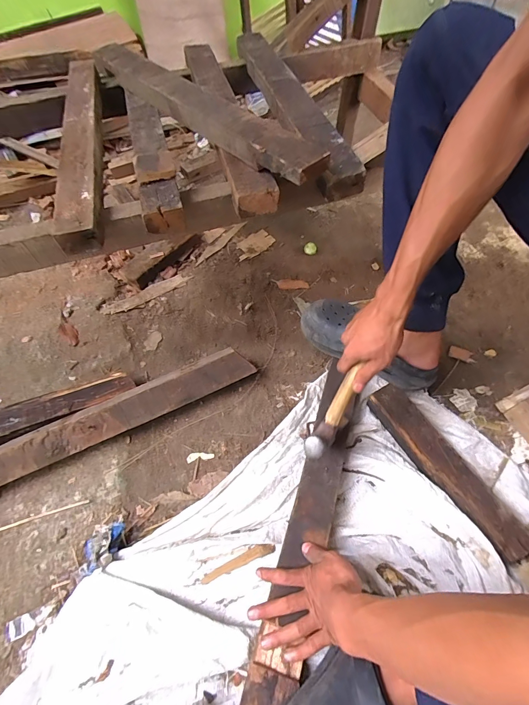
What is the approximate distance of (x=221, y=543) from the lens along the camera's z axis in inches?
20.18

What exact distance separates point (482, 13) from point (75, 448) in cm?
81.2

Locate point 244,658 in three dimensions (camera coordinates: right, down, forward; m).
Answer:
(-0.026, 0.388, 0.432)

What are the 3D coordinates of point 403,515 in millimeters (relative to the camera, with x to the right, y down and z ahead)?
(224, 263, 549)

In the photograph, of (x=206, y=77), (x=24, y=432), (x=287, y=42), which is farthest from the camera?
(x=287, y=42)

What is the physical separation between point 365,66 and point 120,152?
30.87 inches

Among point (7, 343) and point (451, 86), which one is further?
point (7, 343)

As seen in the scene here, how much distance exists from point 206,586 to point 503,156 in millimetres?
635

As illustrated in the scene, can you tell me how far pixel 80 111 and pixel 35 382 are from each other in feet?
1.75

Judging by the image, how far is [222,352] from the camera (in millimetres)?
658

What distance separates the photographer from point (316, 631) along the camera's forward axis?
0.42 m

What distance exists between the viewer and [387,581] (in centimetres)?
50.5

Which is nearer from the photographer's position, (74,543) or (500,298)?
(74,543)

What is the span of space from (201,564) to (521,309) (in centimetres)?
87.2

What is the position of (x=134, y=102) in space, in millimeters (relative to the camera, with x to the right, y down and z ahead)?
(-250, -479, 653)

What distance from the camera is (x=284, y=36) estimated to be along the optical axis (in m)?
0.79

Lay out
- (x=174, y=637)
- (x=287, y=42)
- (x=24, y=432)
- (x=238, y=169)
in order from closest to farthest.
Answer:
(x=174, y=637), (x=238, y=169), (x=24, y=432), (x=287, y=42)

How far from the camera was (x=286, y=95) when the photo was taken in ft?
2.15

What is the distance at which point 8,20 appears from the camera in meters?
1.08

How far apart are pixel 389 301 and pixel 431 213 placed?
0.352 feet

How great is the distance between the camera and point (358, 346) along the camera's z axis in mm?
470

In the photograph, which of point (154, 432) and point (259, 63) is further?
point (259, 63)

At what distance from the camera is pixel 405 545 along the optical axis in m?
0.53
